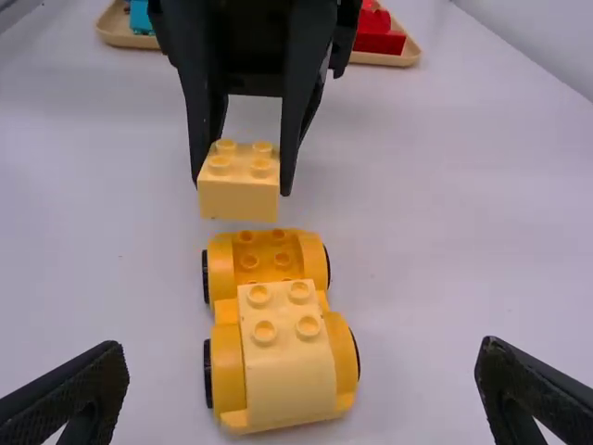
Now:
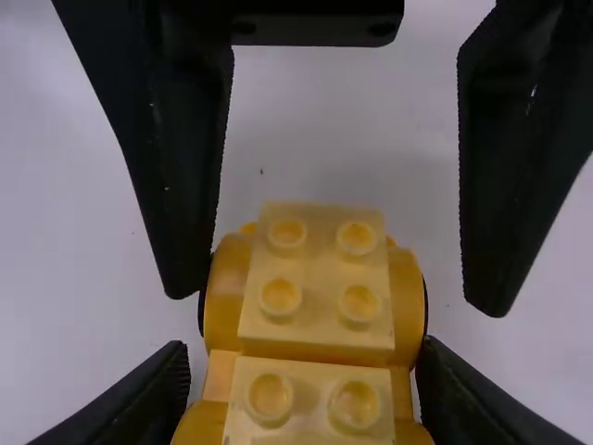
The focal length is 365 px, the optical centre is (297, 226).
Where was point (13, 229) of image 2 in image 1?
[30, 263]
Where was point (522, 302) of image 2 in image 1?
[377, 278]
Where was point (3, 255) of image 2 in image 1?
[26, 280]
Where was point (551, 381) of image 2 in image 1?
[392, 318]
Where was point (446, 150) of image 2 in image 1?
[331, 193]
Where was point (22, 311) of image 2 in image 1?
[49, 313]
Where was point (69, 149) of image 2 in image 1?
[62, 206]
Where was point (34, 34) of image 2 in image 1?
[15, 121]
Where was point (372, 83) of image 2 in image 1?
hidden
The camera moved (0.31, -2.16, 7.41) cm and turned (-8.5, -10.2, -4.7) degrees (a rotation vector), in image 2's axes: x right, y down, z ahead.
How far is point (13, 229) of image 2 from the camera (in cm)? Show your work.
Same point in image 1: (30, 263)
Lens distortion: small
Corrected for the turn = (30, 263) rotated by (8.5, 10.2, 4.7) degrees = (119, 190)
Disparity in x = 119 - 13 = 106 px
Pixels from centre = 119 - 297 = -178 px
Depth = (focal length * move right - pixels from centre * move ahead) / disparity = (365 * 0.31 - (-178) * 7.41) / 106 = (113.15 - (-1318.98)) / 106 = 1432.13 / 106 = 13.5 cm
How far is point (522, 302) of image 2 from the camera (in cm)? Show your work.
Same point in image 1: (377, 278)
Lens distortion: small
Corrected for the turn = (377, 278) rotated by (8.5, 10.2, 4.7) degrees = (445, 234)
Disparity in x = 445 - 522 = -77 px
Pixels from centre = 445 - 297 = 148 px
Depth = (focal length * move right - pixels from centre * move ahead) / disparity = (365 * 0.31 - 148 * 7.41) / (-77) = (113.15 - 1096.68) / (-77) = -983.53 / (-77) = 12.8 cm
